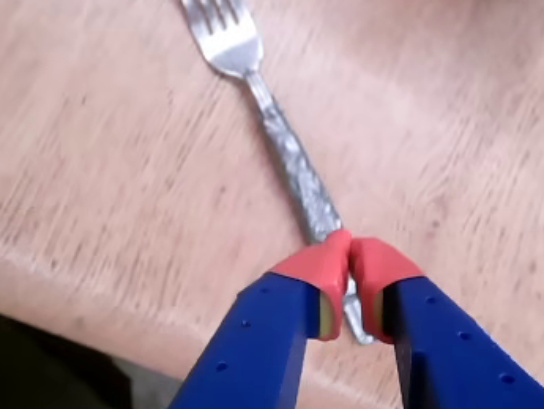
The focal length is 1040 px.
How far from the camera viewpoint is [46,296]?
27.7 centimetres

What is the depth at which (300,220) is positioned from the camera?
0.308m

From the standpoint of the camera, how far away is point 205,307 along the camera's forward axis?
29.7 cm

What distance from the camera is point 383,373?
319 mm

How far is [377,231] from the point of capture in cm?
32.0

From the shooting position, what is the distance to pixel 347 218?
1.035ft
